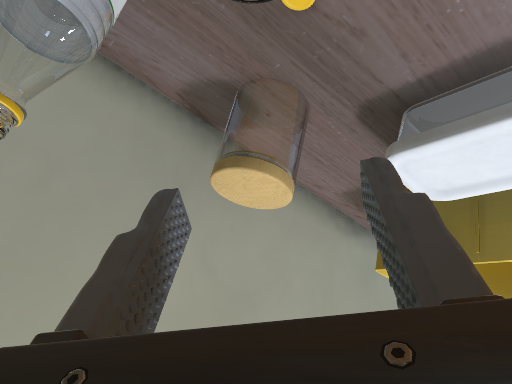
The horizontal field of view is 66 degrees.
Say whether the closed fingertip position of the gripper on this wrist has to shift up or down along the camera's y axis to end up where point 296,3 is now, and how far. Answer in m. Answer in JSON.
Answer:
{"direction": "up", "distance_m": 0.159}

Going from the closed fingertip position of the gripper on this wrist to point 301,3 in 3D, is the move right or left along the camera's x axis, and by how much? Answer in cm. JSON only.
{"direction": "right", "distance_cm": 3.2}

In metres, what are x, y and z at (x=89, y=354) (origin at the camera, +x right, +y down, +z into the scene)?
(-0.028, 0.028, 0.067)

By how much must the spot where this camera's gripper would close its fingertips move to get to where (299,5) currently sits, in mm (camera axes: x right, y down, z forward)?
(31, -158, 175)

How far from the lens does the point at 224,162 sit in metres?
0.391

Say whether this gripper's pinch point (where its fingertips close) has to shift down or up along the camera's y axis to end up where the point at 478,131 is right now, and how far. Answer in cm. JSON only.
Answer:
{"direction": "up", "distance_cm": 5.3}

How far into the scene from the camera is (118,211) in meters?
0.443

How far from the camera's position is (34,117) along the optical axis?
1.334ft

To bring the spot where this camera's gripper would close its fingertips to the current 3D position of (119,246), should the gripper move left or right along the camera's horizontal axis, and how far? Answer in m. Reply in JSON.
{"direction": "left", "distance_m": 0.048}

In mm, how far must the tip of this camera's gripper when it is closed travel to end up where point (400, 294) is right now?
68

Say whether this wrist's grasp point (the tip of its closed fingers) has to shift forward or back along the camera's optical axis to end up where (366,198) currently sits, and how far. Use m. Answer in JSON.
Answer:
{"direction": "back", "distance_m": 0.018}

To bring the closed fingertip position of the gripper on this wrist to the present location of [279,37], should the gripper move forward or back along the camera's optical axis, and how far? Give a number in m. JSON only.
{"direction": "forward", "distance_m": 0.225}

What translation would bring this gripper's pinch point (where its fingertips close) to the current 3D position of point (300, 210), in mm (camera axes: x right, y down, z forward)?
(67, 28, 484)

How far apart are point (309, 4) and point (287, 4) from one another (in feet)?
0.061

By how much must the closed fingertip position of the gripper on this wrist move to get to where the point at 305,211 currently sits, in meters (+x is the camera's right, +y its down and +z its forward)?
(0.076, 0.030, 0.491)

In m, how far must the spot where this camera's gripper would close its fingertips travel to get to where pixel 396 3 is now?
0.254

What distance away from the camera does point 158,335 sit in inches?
2.67

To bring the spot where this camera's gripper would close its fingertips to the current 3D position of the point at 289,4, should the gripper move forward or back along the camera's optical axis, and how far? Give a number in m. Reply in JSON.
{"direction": "forward", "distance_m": 0.176}
